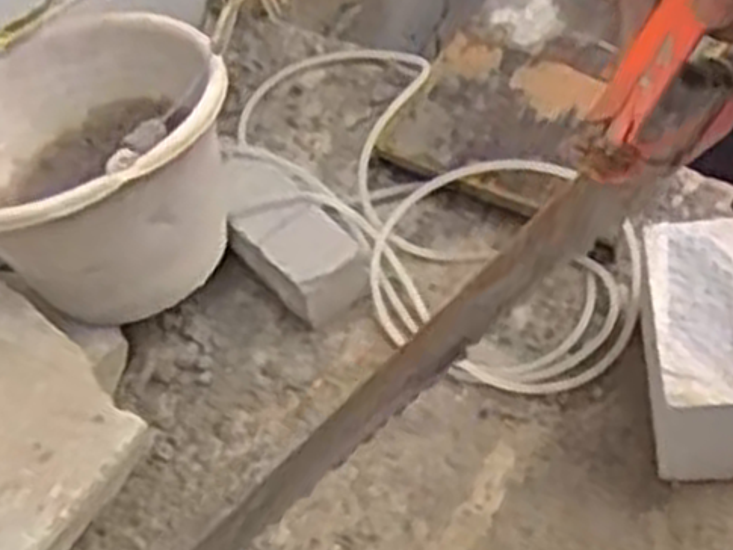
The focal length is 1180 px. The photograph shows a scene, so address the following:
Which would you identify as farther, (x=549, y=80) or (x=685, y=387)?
(x=549, y=80)

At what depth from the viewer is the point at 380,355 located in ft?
4.060

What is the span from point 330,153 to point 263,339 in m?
0.281

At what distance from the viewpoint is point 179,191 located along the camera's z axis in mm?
1124

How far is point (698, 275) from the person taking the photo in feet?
3.543

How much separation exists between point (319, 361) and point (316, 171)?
0.285 m

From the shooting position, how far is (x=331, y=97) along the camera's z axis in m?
1.506

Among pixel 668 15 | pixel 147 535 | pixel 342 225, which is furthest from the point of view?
pixel 342 225

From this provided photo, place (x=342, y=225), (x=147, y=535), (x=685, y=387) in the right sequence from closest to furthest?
(x=685, y=387), (x=147, y=535), (x=342, y=225)

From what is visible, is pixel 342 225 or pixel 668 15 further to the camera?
pixel 342 225

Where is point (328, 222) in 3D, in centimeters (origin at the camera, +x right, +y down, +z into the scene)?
(-4.0, -5.6, 128.2)

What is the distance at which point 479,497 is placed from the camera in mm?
1132

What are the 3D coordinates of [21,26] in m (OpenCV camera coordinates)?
(-0.358, -0.259, 1.279)

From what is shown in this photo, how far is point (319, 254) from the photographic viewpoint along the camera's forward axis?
4.091 ft

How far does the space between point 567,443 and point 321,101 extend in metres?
0.579

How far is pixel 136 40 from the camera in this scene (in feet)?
4.144

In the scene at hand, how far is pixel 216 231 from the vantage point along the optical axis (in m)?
1.235

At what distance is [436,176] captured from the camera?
51.55 inches

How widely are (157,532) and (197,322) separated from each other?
0.245m

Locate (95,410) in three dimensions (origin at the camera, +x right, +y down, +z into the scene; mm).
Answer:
(-241, 122, 1077)

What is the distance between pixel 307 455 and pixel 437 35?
5.632 feet

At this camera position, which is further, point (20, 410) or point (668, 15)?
point (20, 410)

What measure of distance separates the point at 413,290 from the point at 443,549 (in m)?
0.305
